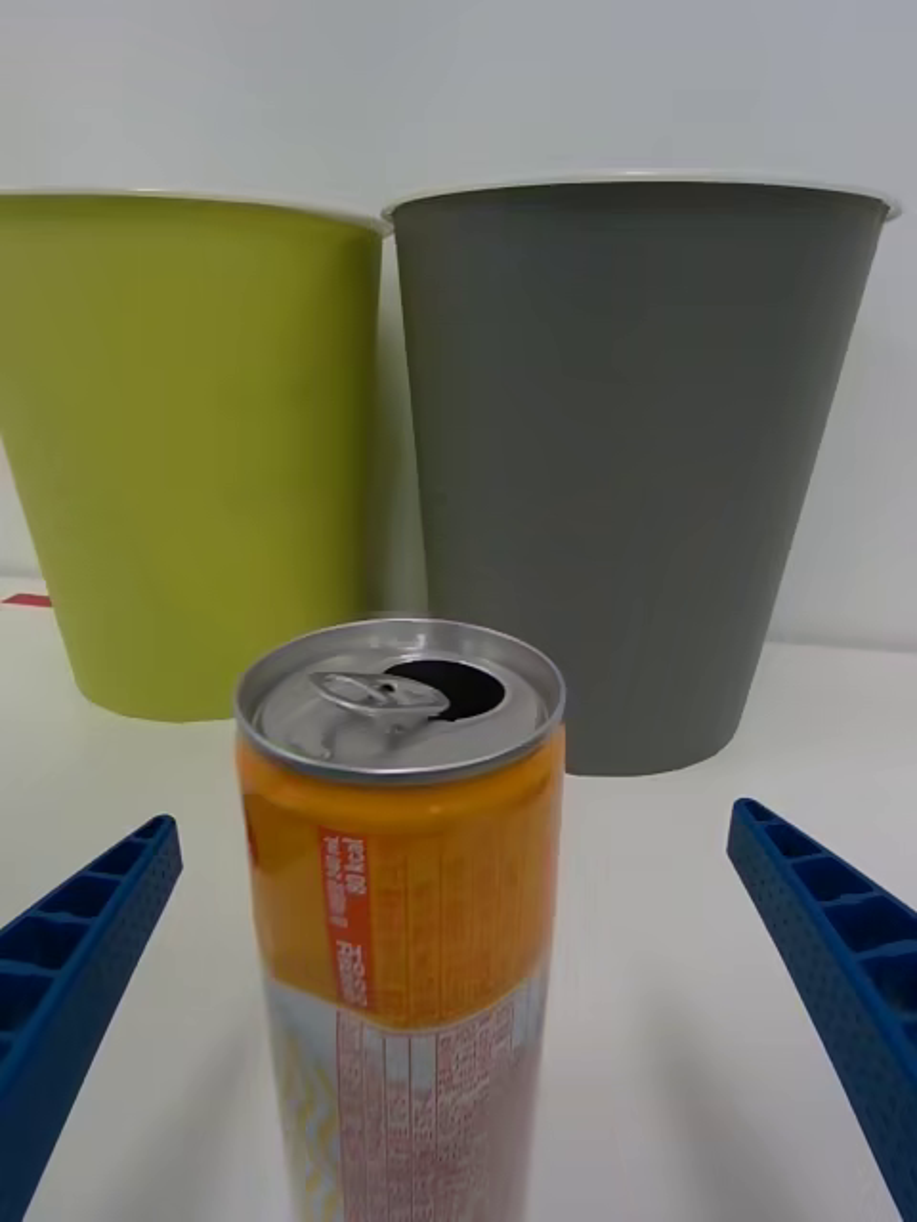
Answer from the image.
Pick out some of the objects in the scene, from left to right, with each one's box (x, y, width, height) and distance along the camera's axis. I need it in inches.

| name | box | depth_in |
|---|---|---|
| yellow-green trash bin | [0, 193, 384, 527] | 11.8 |
| orange soda can | [237, 619, 327, 603] | 3.8 |
| gray trash bin | [390, 176, 506, 599] | 10.1 |

